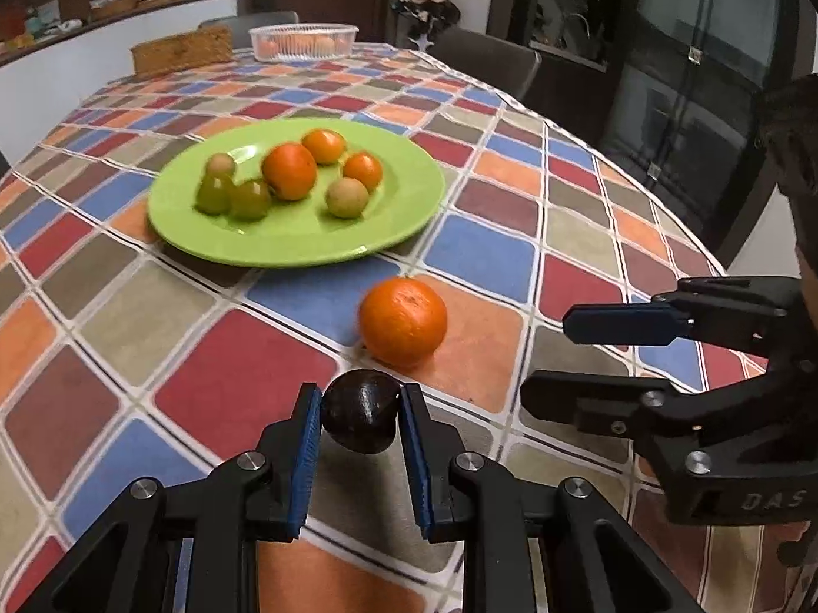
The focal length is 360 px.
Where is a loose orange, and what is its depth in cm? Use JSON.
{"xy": [403, 320], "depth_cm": 14.6}
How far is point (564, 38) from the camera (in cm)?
189.3
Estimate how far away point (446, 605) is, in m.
0.09
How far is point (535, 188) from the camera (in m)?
0.30
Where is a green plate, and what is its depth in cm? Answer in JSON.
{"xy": [393, 220], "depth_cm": 21.7}
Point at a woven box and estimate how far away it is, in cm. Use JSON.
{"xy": [183, 51], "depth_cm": 63.4}
